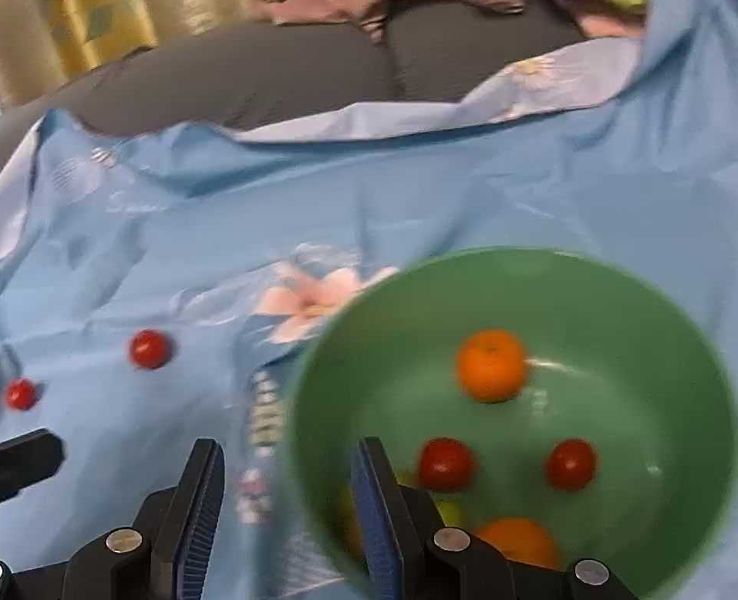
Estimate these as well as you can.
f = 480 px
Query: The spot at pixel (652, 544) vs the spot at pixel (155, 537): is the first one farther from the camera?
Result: yes
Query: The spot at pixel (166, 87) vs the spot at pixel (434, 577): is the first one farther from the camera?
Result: yes
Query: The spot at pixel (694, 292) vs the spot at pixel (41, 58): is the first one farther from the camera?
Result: no
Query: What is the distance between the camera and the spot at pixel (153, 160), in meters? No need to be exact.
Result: approx. 0.54 meters
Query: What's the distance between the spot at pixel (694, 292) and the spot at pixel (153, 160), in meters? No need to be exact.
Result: approx. 0.60 meters
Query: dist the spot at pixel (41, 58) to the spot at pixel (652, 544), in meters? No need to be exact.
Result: approx. 1.31 meters
